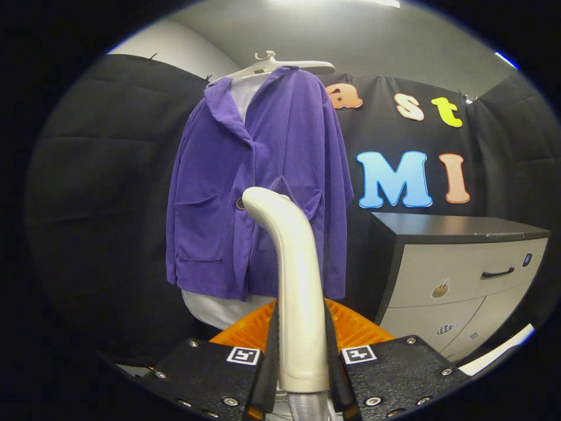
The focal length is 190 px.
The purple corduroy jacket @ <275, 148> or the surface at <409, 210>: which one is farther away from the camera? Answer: The surface at <409, 210>
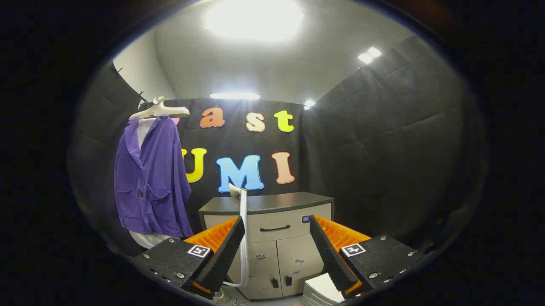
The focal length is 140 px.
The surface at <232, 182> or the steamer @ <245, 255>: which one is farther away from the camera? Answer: The surface at <232, 182>
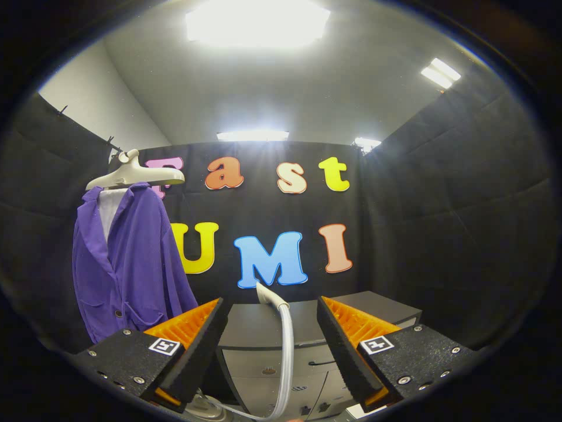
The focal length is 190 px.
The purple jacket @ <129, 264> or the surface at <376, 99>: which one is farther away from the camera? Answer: The surface at <376, 99>
